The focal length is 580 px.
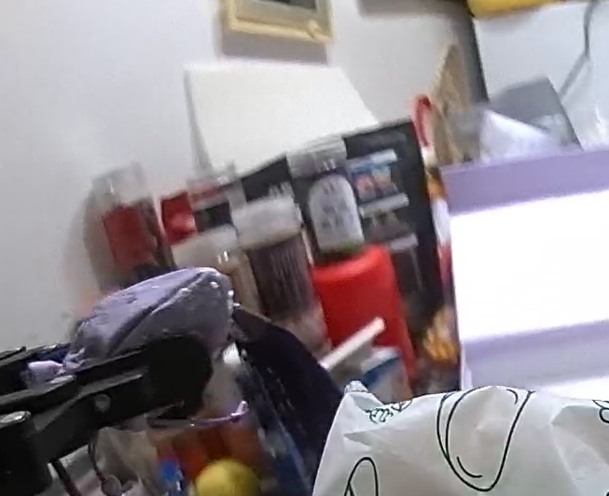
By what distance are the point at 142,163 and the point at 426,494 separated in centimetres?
61.4

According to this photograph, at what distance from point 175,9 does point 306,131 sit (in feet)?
0.88

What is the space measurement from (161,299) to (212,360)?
0.03 meters

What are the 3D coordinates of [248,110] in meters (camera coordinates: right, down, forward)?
(-0.082, -0.186, 0.769)

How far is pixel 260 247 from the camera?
20.03 inches

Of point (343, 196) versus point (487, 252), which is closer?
point (343, 196)

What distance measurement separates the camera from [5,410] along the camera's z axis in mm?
133

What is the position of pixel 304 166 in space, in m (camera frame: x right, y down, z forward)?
(-0.002, -0.078, 0.555)

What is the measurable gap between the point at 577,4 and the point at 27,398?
125.5 cm

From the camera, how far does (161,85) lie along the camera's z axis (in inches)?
26.62

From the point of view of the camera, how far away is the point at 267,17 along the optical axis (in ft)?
2.58

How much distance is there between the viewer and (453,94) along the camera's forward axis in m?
0.95

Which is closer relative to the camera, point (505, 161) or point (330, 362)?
point (330, 362)

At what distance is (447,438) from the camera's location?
3.86 inches

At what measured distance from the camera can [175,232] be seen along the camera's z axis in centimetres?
66.0

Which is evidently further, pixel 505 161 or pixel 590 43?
pixel 590 43

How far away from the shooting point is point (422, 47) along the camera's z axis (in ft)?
3.90

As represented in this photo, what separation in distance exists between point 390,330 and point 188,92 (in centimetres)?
39.4

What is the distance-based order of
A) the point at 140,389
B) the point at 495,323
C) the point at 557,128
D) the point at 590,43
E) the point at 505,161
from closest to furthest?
the point at 140,389
the point at 495,323
the point at 505,161
the point at 557,128
the point at 590,43

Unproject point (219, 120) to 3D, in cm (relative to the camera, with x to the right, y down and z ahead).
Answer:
(-11.5, -16.6, 73.1)

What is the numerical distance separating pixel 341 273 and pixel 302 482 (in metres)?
0.20

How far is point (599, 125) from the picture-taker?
877 millimetres

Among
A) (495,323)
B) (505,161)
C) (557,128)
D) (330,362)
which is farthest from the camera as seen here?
(557,128)
